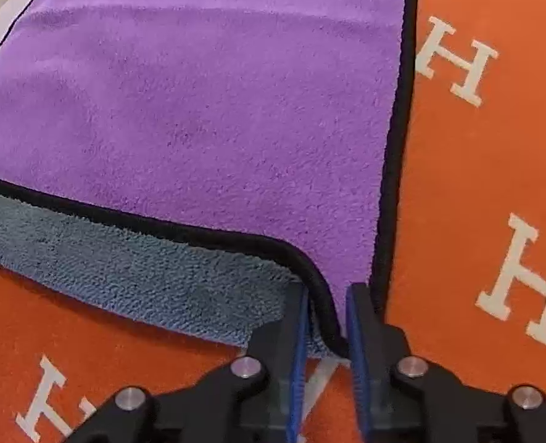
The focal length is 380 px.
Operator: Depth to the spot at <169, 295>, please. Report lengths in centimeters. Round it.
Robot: The camera is 15 centimeters from the spot at <169, 295>.
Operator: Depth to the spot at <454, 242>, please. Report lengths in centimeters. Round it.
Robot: The camera is 15 centimeters from the spot at <454, 242>.
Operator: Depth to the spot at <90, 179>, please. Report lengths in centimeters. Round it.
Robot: The camera is 16 centimeters from the spot at <90, 179>.
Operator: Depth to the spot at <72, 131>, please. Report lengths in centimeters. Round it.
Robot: The camera is 17 centimeters from the spot at <72, 131>.
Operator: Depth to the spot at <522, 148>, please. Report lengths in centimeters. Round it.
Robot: The camera is 15 centimeters from the spot at <522, 148>.
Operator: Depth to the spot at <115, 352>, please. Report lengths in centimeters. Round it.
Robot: The camera is 15 centimeters from the spot at <115, 352>.
